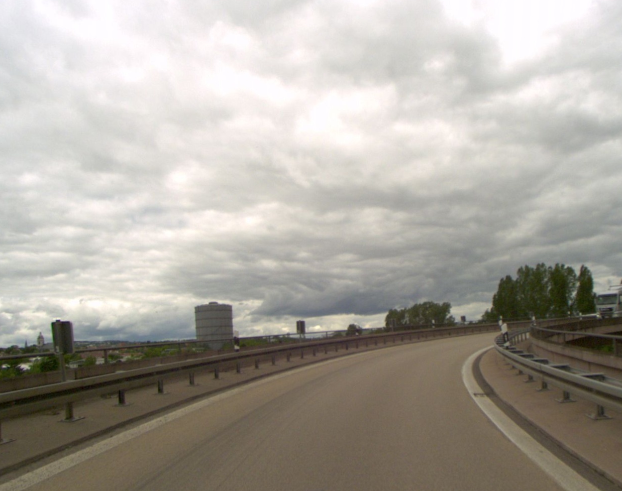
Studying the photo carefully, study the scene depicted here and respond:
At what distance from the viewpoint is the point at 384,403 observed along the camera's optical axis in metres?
8.50

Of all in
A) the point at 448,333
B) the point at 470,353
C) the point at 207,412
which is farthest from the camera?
the point at 448,333

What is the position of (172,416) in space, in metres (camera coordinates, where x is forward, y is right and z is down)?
(7.85, -2.46, 3.05)

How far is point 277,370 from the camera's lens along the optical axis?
14.8m

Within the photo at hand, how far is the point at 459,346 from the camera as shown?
23.6 meters

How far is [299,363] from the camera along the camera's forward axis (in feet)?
55.8

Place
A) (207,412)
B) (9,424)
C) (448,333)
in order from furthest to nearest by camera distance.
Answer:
1. (448,333)
2. (207,412)
3. (9,424)

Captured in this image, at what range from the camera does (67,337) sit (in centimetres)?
680

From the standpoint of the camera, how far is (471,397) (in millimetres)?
8882

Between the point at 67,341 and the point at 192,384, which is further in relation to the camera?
the point at 192,384

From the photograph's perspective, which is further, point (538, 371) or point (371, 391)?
point (371, 391)

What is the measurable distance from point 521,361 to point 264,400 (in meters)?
5.77

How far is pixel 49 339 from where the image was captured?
708 centimetres

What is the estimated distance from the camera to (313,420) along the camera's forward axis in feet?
24.3

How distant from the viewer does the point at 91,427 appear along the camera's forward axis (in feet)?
22.9

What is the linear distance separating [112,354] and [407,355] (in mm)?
13950

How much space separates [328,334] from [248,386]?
12089 millimetres

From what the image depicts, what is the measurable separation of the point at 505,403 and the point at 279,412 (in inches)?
165

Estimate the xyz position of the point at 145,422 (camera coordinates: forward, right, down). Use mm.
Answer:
(7207, -2692, 2886)

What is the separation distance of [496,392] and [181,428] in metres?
6.36

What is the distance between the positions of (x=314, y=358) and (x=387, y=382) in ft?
25.8

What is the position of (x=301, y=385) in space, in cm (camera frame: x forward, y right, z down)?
(1157, -23, 366)

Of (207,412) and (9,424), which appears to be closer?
(9,424)
